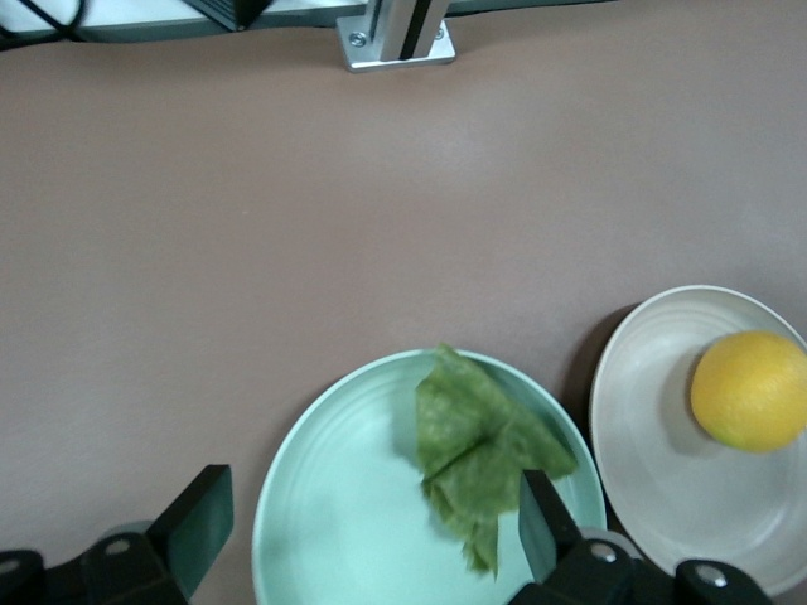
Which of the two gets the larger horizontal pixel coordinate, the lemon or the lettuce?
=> the lemon
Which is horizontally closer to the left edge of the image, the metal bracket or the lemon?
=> the metal bracket
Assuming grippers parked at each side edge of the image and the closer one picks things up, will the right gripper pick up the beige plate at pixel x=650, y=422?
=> yes
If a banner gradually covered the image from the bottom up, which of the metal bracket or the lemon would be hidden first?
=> the lemon
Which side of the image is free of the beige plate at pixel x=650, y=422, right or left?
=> left
